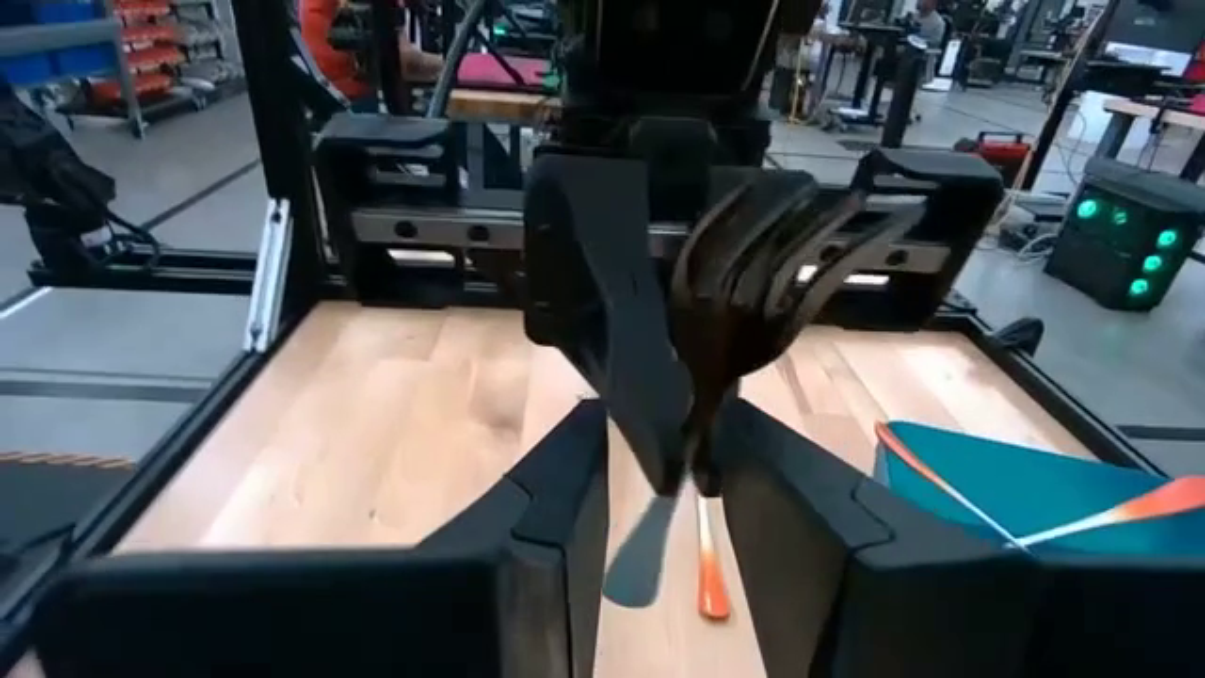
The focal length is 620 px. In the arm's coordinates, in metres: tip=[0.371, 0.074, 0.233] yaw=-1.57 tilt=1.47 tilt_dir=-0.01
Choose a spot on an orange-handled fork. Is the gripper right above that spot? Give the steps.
Orange-handled fork: pixel (710, 567)
Spot straight below the gripper: below the picture
Error right in the picture: about 0.071 m
Error up in the picture: about 0.192 m
Picture right, in the arm's axes = (cos(yaw), sin(yaw)) = (cos(-1.57), sin(-1.57)) = (0.001, -1.000)
Picture up, in the arm's axes = (-sin(yaw), cos(yaw)) = (1.000, 0.001)
Move = error right * picture right + error up * picture up = 0.071 * (0.001, -1.000) + 0.192 * (1.000, 0.001) = (0.192, -0.071) m
Target = tip + move = (0.371, 0.074) + (0.192, -0.071) = (0.563, 0.003) m
Length of the move = sqrt(0.192^2 + (-0.071)^2) = 0.205 m
Lined up (within 0.02 m)? 0.205 >= 0.02, so no
